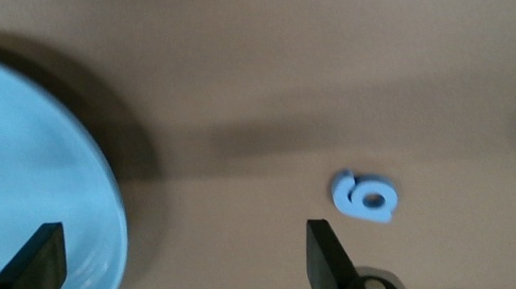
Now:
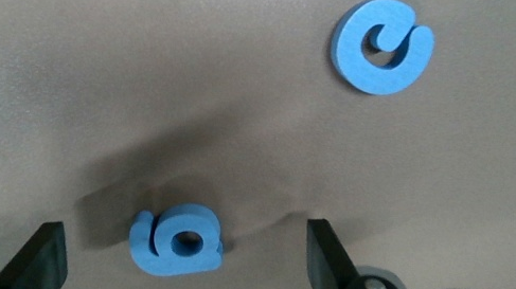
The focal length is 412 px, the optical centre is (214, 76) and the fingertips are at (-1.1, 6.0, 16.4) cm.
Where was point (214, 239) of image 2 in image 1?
[390, 202]
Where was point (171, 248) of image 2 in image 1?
[362, 201]
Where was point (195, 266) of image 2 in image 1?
[372, 216]
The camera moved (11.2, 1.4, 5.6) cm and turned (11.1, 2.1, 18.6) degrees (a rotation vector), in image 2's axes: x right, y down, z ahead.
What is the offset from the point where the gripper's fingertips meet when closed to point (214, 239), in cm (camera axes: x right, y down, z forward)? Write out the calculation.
Same point in image 1: (390, 202)
Lens distortion: small
Corrected for the turn = (390, 202) rotated by (-11.1, -2.1, -18.6) degrees = (429, 225)
Shift in x = 429 - 214 = 215 px
Pixels from centre = 429 - 214 = 215 px
Depth = (focal length * move right - pixels from centre * move ahead) / shift = (412 * 11.2 - 215 * 5.6) / 215 = (4614.4 - 1204) / 215 = 3410.4 / 215 = 15.9 cm
Right of the camera = (x - centre x) * depth / focal length = (214 - 214) * 15.9 / 412 = 0.0 cm
Down from the camera = (y - centre y) * depth / focal length = (239 - 76) * 15.9 / 412 = 6.3 cm
From the fingertips = (right, down, depth) - fingertips = (0.0, 6.3, 15.9) - (-1.1, 6.0, 16.4) = (1.1, 0.3, -0.5) cm
Between the fingers? yes
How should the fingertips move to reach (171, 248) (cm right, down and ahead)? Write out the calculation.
Same point in image 1: (362, 201)
Lens distortion: small
Corrected for the turn = (362, 201) rotated by (-11.1, -2.1, -18.6) degrees = (402, 234)
Shift in x = 402 - 171 = 231 px
Pixels from centre = 402 - 214 = 188 px
Depth = (focal length * move right - pixels from centre * move ahead) / shift = (412 * 11.2 - 188 * 5.6) / 231 = (4614.4 - 1052.8) / 231 = 3561.6 / 231 = 15.4 cm
Right of the camera = (x - centre x) * depth / focal length = (171 - 214) * 15.4 / 412 = -1.6 cm
Down from the camera = (y - centre y) * depth / focal length = (248 - 76) * 15.4 / 412 = 6.4 cm
From the fingertips = (right, down, depth) - fingertips = (-1.6, 6.4, 15.4) - (-1.1, 6.0, 16.4) = (-0.5, 0.4, -1.0) cm
Between the fingers? yes
